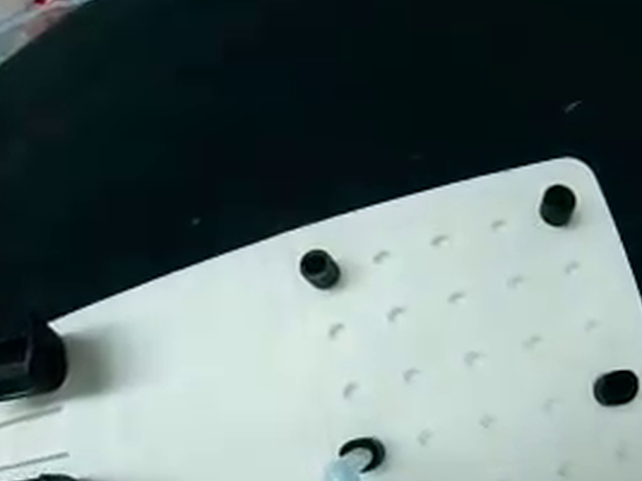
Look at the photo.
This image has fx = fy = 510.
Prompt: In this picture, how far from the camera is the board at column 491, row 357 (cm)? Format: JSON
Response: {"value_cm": 14.7}

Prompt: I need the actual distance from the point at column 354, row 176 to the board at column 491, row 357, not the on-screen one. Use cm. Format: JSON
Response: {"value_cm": 8.4}

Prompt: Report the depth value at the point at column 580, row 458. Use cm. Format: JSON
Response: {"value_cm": 12.8}

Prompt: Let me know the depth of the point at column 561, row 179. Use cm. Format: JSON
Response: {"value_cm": 16.1}

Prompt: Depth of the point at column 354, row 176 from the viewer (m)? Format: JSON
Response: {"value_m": 0.191}

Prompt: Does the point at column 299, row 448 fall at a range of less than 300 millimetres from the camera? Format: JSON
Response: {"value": true}

